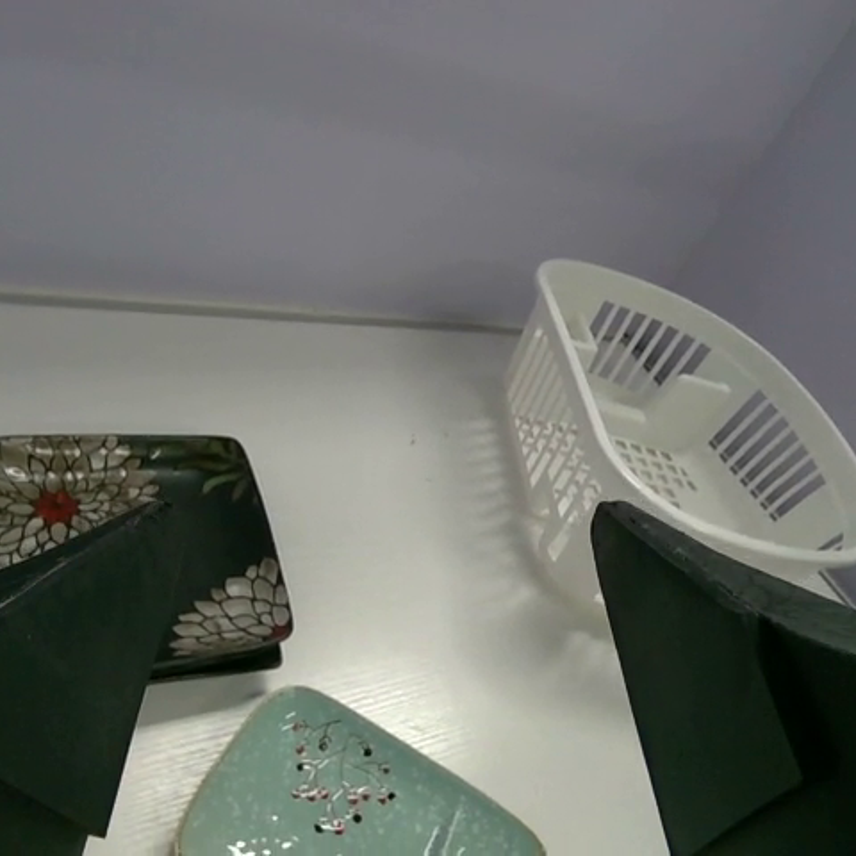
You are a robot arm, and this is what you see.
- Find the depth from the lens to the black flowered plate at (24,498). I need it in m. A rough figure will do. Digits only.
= 0.47
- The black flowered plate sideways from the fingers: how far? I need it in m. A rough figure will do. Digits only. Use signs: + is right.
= -0.26
